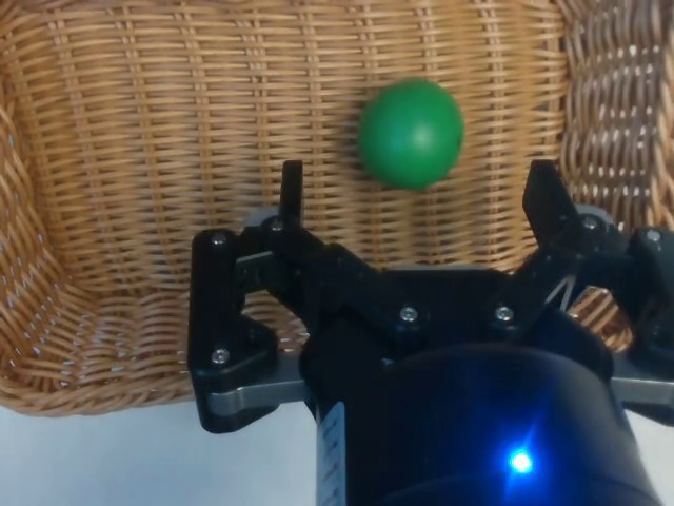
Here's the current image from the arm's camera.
1. What distance separates the green ball from the camera?
25.6 centimetres
2. is the green ball thinner than 8 centimetres across
yes
